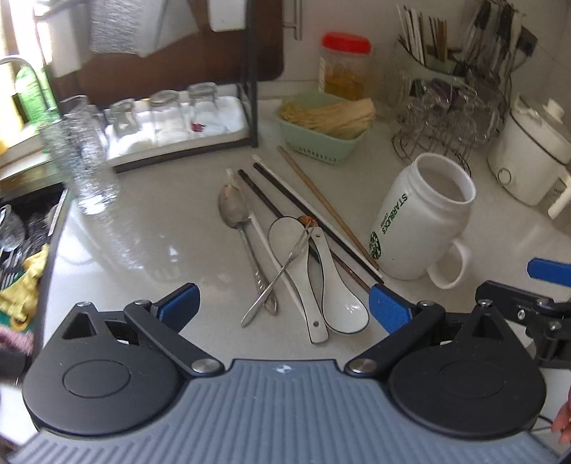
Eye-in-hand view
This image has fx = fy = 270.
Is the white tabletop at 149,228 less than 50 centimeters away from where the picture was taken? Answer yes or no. Yes
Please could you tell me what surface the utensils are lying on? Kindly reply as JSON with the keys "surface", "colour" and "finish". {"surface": "countertop", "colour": "white", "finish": "glossy"}
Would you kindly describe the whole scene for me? A dark gripper with blue parts extends over a glossy white surface where spoons and several thin sticks lie in a loose group. A white pitcher-like vessel with a handle lies tipped over to the right of them. Behind are glasses on a rack, a pale green basket, a clear jar with a red lid and a holder full of utensils.
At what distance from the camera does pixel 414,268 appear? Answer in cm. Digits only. 27.0
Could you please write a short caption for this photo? A robot gripper reaches over a white surface scattered with spoons and other utensils.
